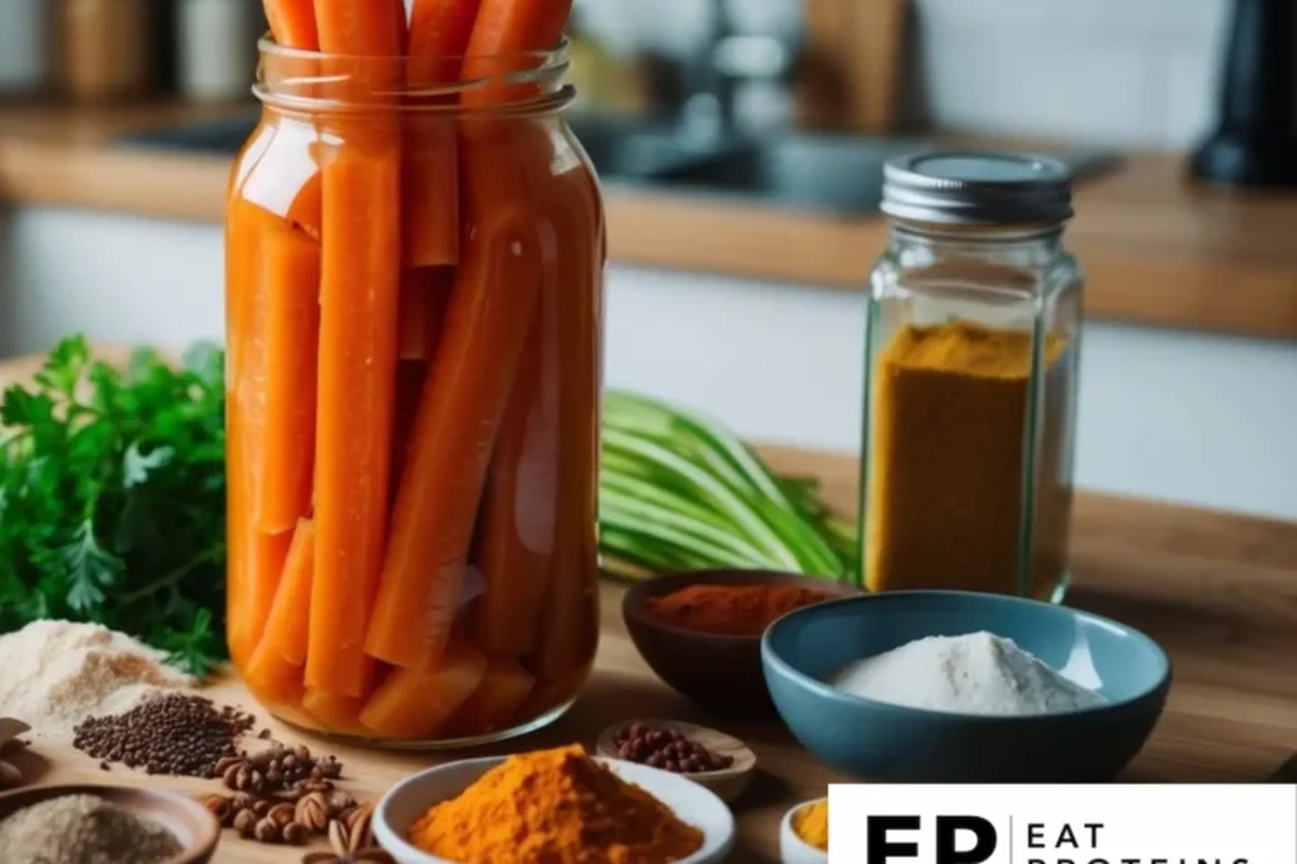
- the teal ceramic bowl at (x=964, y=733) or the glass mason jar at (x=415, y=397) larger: The glass mason jar.
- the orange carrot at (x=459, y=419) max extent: 5.5 in.
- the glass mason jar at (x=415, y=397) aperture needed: 3.7 in.
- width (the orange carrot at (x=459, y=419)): 0.8 in.
